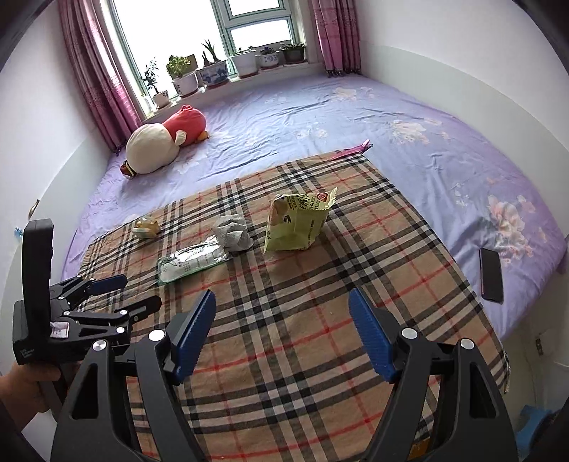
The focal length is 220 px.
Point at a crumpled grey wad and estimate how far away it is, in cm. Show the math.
Pixel: (232, 230)
Edge pixels: (217, 239), (247, 228)
Apparent size = √((247 − 217)² + (239 − 228)²) = 32 px
Real size ≈ 3.5 cm
Depth = focal length × real size / apparent size = 220 × 3.5 / 32 = 24.1 cm
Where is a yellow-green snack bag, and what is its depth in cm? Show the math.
Pixel: (296, 223)
Edge pixels: (298, 193), (302, 250)
Apparent size = √((302 − 298)² + (250 − 193)²) = 57 px
Real size ≈ 5.7 cm
Depth = focal length × real size / apparent size = 220 × 5.7 / 57 = 22.0 cm
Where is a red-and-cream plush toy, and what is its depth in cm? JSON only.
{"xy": [163, 140], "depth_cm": 90.2}
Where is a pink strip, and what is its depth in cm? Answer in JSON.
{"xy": [349, 151], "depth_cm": 33.1}
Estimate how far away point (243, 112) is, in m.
1.194
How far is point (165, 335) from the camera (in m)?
0.068
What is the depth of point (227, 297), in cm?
20.5
